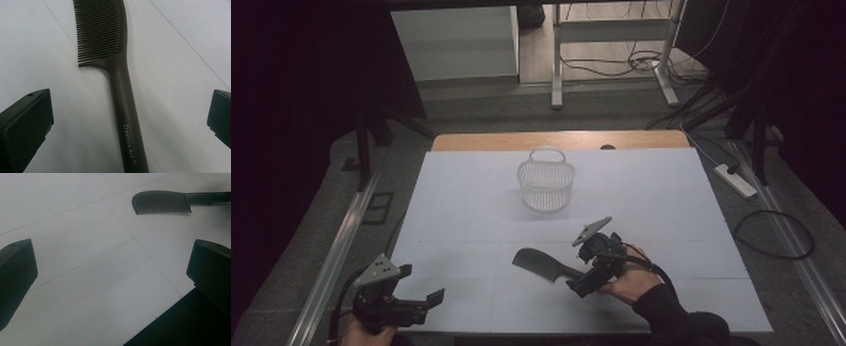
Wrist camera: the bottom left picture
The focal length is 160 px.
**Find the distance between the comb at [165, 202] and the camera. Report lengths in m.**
approximately 0.298 m

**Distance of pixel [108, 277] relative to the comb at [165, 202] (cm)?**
approximately 18.7 cm

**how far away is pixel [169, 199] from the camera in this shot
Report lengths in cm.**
approximately 30.2 cm

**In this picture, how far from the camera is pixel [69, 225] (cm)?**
approximately 23.1 cm

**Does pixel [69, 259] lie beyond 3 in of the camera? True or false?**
true

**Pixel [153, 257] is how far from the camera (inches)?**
approximately 9.4 in

